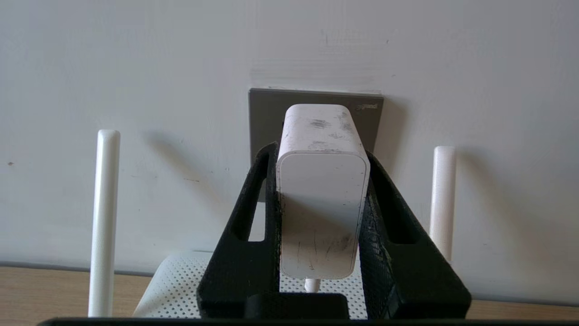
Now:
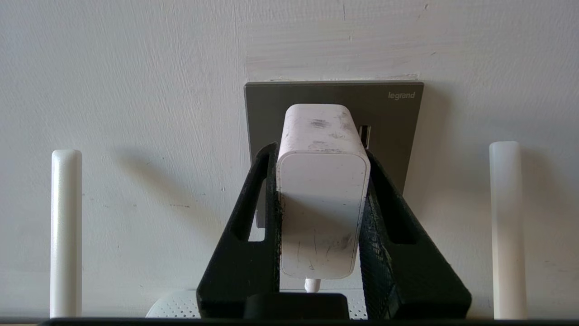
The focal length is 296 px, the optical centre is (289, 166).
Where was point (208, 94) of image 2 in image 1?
[221, 94]
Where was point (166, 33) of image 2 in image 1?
[192, 47]
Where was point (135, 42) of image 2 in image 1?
[168, 52]
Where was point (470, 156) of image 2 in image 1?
[422, 156]
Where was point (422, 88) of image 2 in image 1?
[382, 101]
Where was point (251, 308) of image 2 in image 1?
on the gripper
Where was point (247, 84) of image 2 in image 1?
[251, 89]
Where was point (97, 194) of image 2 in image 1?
[127, 166]
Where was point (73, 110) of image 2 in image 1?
[116, 99]
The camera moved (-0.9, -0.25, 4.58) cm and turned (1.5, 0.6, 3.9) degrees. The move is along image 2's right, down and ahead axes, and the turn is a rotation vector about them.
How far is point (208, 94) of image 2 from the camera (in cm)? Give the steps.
Same point in image 1: (221, 94)
Lens distortion: small
With the camera's turn undone = (221, 94) rotated by (-1.5, -0.6, -3.9) degrees = (214, 107)
Disparity in y = 107 − 94 = 13 px
Pixels from centre = 107 − 166 = -59 px
Depth = (focal length × move down − pixels from centre × move ahead) / disparity = (296 × (-0.25) − (-59) × 4.58) / 13 = (-74 − (-270.22)) / 13 = 196.22 / 13 = 15.1 cm
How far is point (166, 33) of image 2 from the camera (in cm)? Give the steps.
Same point in image 1: (192, 47)
Lens distortion: small
With the camera's turn undone = (192, 47) rotated by (-1.5, -0.6, -3.9) degrees = (182, 62)
Disparity in y = 62 − 33 = 29 px
Pixels from centre = 62 − 166 = -104 px
Depth = (focal length × move down − pixels from centre × move ahead) / disparity = (296 × (-0.25) − (-104) × 4.58) / 29 = (-74 − (-476.32)) / 29 = 402.32 / 29 = 13.9 cm
